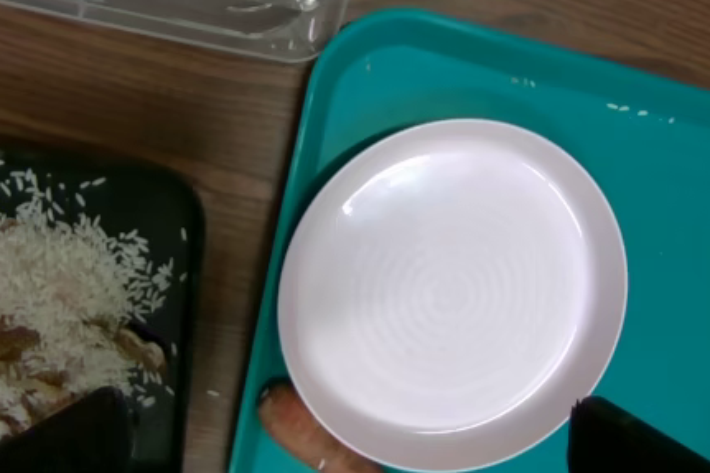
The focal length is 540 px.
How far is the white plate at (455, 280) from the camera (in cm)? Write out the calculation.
True size ≈ 18.7 cm
Opposite edges: (329, 430), (575, 161)
Apparent size = sqrt((575 - 329)^2 + (430 - 161)^2) = 365 px
Depth = focal length * true size / apparent size = 540 * 18.7 / 365 = 27.7 cm
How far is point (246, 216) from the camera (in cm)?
27.2
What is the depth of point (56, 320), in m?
0.25
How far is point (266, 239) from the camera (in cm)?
27.5
